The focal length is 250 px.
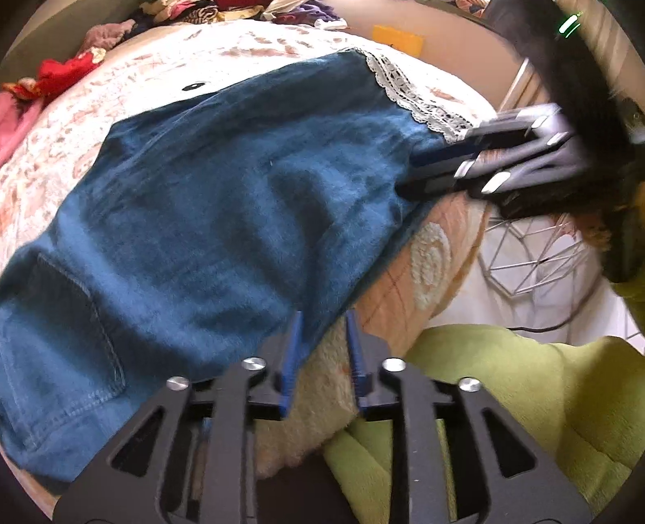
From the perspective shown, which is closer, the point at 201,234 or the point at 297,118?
the point at 201,234

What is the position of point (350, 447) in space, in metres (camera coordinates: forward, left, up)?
(0.146, -0.021, -0.136)

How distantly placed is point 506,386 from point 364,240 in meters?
0.17

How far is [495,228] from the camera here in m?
0.80

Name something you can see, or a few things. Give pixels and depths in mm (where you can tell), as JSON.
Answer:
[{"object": "peach patterned bed cover", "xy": [428, 258], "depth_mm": 179}, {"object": "white wire basket", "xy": [534, 250]}, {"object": "white lace hem", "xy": [408, 95]}, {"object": "back pocket", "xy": [74, 323]}]

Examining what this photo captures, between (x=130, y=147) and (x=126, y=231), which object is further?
(x=130, y=147)

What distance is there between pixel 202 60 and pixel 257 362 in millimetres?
448

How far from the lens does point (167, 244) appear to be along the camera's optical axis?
0.404 feet

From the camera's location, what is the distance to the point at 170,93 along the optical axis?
21.5 cm

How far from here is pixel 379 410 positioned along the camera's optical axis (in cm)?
6.6

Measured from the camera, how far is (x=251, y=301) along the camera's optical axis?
0.12 metres

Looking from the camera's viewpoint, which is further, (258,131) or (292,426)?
(258,131)

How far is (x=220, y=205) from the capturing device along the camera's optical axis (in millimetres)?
138

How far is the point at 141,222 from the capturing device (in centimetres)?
12.4

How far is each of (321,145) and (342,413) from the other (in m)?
0.19

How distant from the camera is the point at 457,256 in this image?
0.683 feet

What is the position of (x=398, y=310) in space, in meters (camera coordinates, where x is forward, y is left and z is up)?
(0.162, -0.051, -0.032)

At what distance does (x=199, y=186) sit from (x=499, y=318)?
2.838 ft
